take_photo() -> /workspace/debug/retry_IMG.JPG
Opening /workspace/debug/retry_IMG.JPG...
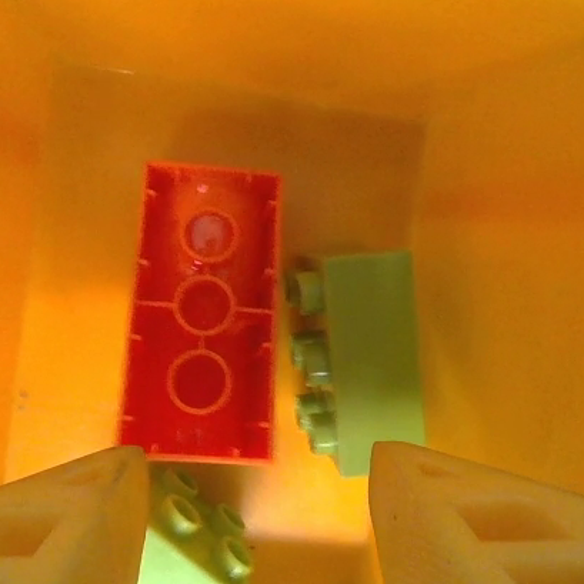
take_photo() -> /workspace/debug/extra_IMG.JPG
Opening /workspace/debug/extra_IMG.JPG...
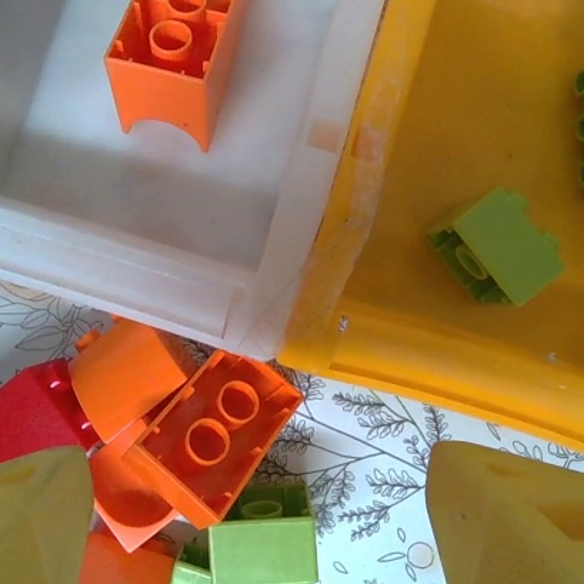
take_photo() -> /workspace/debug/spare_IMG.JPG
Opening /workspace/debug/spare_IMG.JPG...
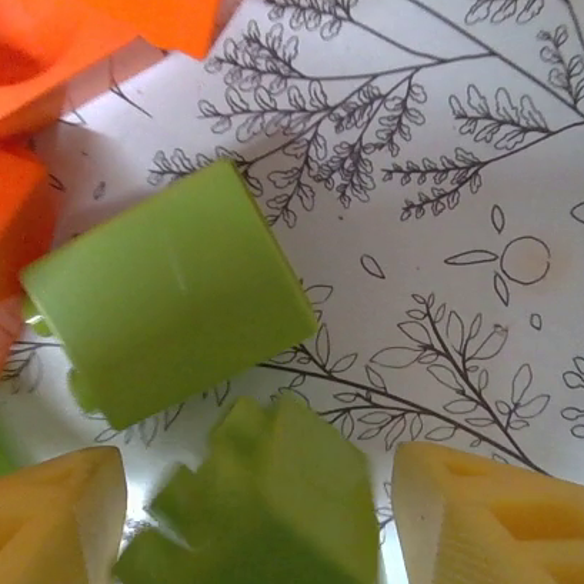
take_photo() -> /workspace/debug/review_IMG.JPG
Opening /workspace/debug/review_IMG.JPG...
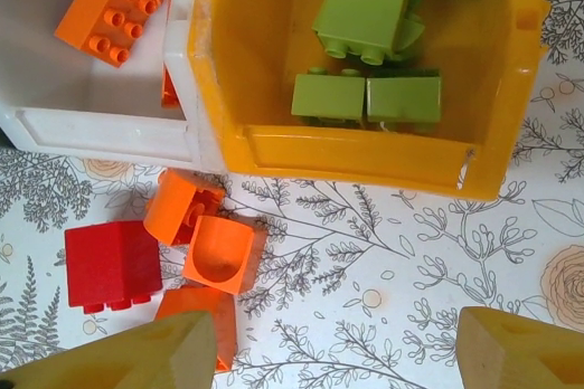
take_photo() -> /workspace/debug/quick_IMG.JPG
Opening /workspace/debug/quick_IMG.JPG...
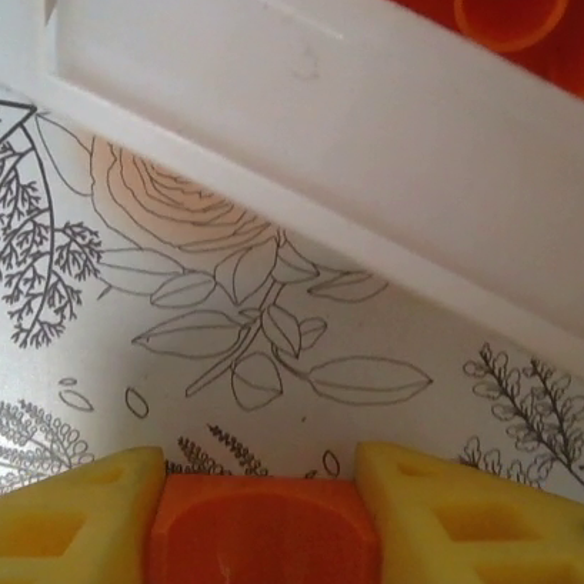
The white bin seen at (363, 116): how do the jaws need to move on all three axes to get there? Right: 0.9 cm / up: 6.2 cm / back: 1.8 cm.
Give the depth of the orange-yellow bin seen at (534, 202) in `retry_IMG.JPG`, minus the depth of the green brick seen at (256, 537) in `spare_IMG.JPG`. 2.1 cm.
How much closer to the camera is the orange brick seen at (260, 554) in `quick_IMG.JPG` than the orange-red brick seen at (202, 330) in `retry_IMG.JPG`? 3.2 cm.
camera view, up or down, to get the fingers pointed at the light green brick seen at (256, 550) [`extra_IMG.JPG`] Down.
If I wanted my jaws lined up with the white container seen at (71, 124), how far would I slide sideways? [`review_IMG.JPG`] Left: 12.6 cm.
